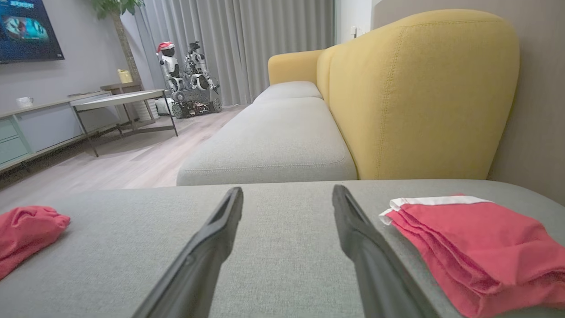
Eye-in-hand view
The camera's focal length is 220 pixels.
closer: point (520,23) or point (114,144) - Point (520,23)
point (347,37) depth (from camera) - 2385 mm
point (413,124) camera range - 503 mm
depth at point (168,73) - 3434 mm
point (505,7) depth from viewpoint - 504 mm
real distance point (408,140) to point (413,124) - 38 mm
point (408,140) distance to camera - 519 mm
